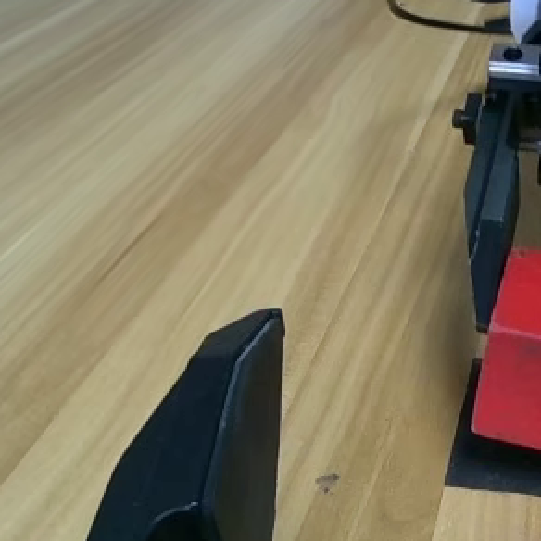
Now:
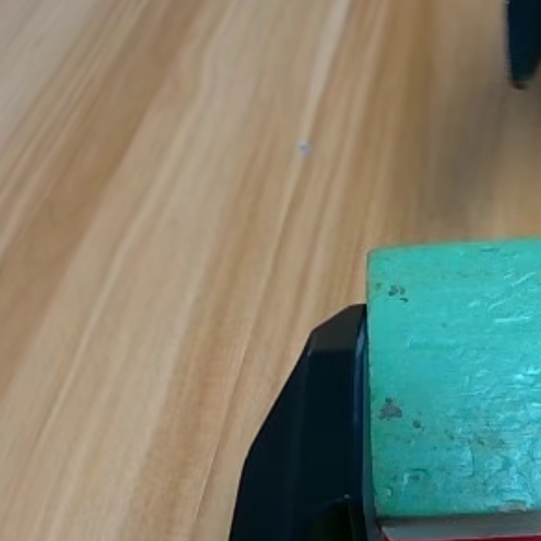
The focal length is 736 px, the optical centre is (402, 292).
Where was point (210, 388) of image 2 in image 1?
[326, 290]
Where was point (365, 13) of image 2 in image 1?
[463, 76]
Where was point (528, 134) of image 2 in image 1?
out of view
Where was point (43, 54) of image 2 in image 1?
[204, 98]
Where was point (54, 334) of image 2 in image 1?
[200, 255]
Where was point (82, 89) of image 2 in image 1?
[233, 117]
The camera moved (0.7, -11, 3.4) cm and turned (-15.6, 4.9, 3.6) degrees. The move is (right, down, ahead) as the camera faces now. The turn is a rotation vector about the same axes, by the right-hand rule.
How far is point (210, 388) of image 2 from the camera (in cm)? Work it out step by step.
Match in image 1: (326, 290)
Lens distortion: small
Corrected for the turn = (326, 290) rotated by (15.6, -4.9, -3.6) degrees = (251, 90)
Parallax in y = 90 - 388 = -298 px
Pixels from centre = 90 - 292 = -202 px
Depth = (focal length * move down - pixels from centre * move ahead) / parallax = (736 * (-11) - (-202) * 3.4) / (-298) = (-8096 - (-686.8)) / (-298) = -7409.2 / (-298) = 24.9 cm
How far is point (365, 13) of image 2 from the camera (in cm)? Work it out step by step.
Match in image 1: (463, 76)
Lens distortion: small
Corrected for the turn = (463, 76) rotated by (15.6, -4.9, -3.6) degrees = (381, -168)
Parallax in y = -168 - 13 = -181 px
Pixels from centre = -168 - 292 = -460 px
Depth = (focal length * move down - pixels from centre * move ahead) / parallax = (736 * (-11) - (-460) * 3.4) / (-181) = (-8096 - (-1564)) / (-181) = -6532 / (-181) = 36.1 cm
